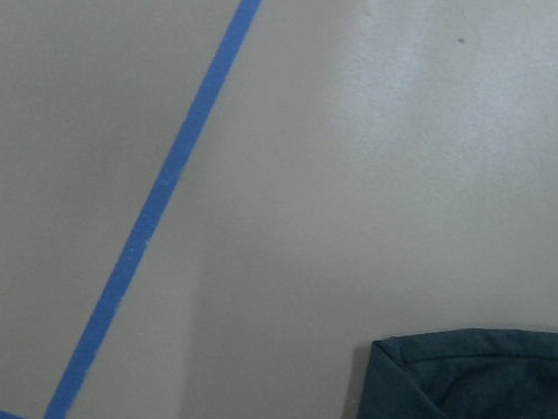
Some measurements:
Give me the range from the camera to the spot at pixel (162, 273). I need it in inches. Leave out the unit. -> 10.4
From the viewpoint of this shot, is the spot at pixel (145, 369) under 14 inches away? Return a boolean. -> true
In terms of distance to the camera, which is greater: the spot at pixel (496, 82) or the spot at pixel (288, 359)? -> spot at pixel (496, 82)
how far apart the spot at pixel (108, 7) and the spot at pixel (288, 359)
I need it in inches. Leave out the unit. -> 8.0
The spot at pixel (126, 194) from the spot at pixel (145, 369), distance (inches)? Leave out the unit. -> 3.4
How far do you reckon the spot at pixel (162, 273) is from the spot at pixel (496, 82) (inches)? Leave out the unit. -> 8.9
